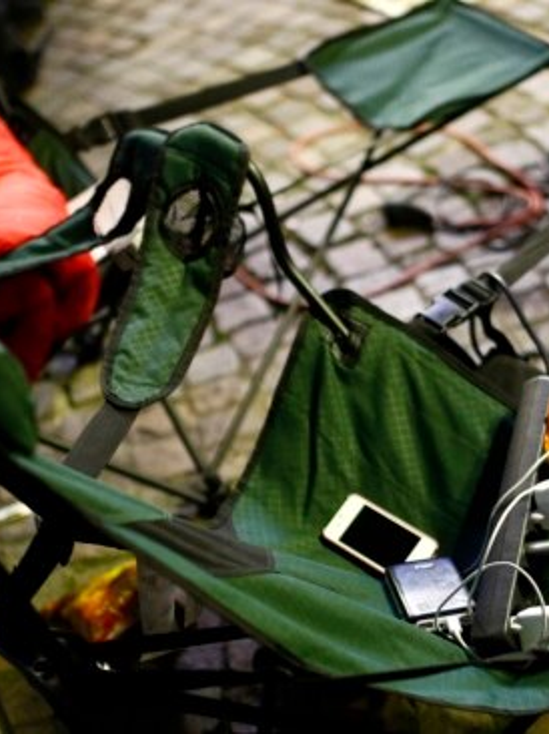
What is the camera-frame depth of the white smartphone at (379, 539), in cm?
218.6
